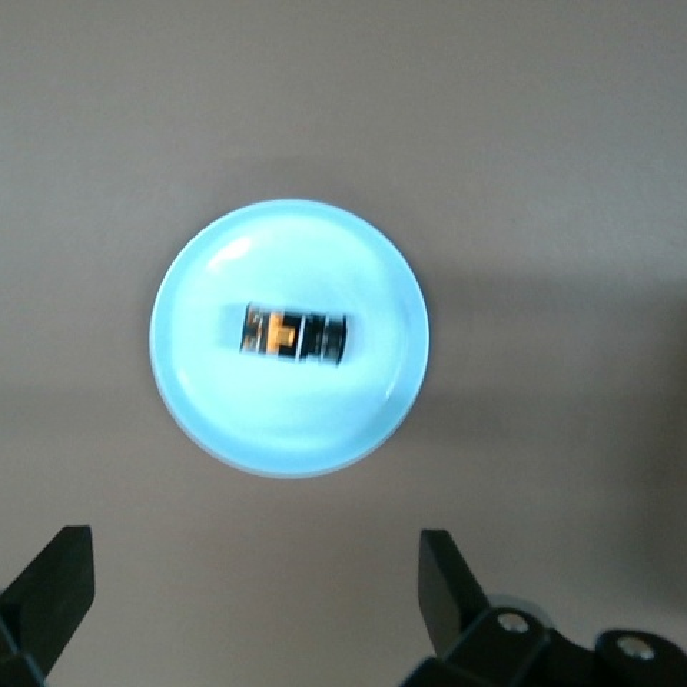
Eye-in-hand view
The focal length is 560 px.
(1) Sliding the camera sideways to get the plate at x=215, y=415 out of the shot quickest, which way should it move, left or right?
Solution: Right.
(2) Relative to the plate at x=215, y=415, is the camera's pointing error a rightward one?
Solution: Yes.
